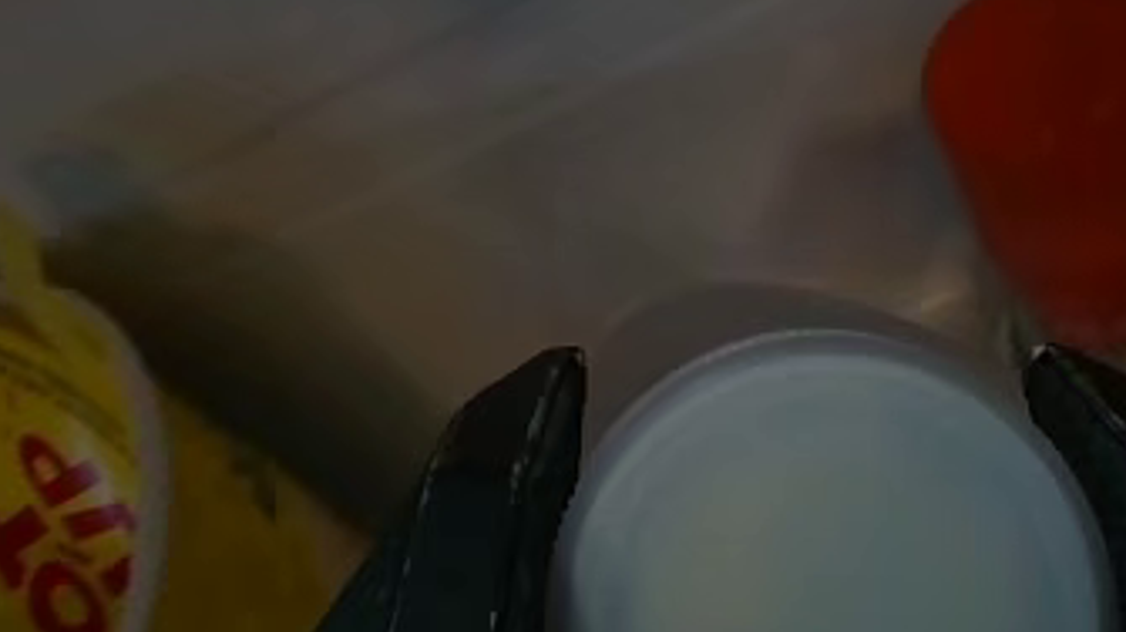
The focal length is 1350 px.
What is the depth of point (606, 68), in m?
0.17
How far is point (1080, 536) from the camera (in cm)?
8.2
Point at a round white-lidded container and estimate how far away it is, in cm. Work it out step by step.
Position in the image: (835, 630)
Edge pixels: (549, 628), (1110, 628)
Span in the image = 1110 - 549 = 561 px
Physical span ≈ 3.4 cm
Depth = focal length * physical span / span in the image = 1350 * 3.4 / 561 = 8.2 cm
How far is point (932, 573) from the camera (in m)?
0.08
